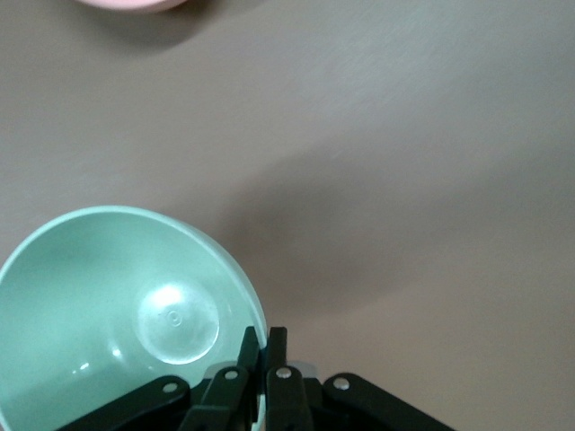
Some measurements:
Operator: Is distance camera to the spot at 525,280 smaller than 0.2 m?
Robot: No
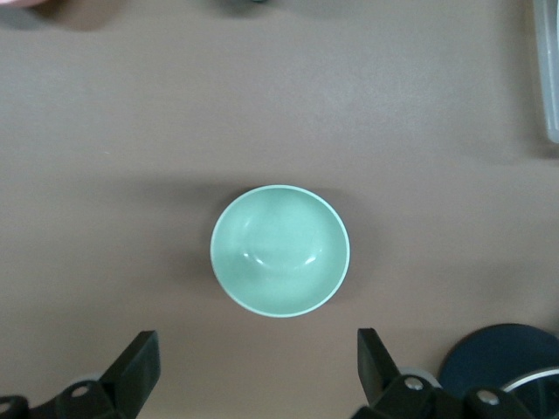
Operator: Is distance camera to the spot at 304,152 smaller than 0.26 m?
Robot: No
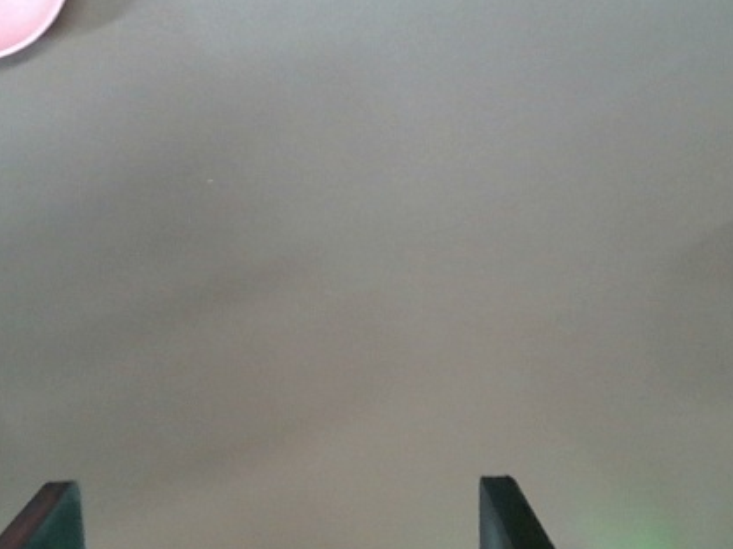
Operator: Is distance camera to the spot at 367,54 smaller than 0.19 m?
Robot: No
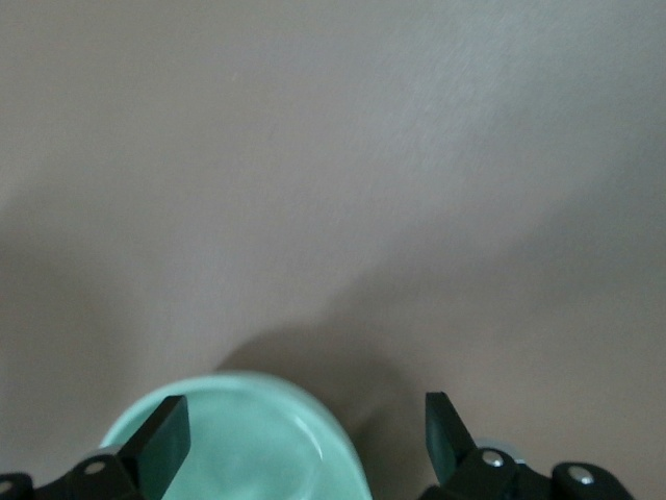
Operator: Is distance camera to the spot at 20,327 smaller than 0.2 m?
Robot: No
